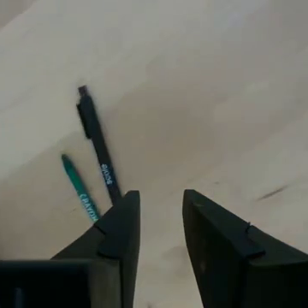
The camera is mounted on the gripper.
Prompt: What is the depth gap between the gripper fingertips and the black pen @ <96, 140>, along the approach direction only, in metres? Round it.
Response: 0.12 m

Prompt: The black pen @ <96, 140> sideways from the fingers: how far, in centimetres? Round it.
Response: left: 4 cm

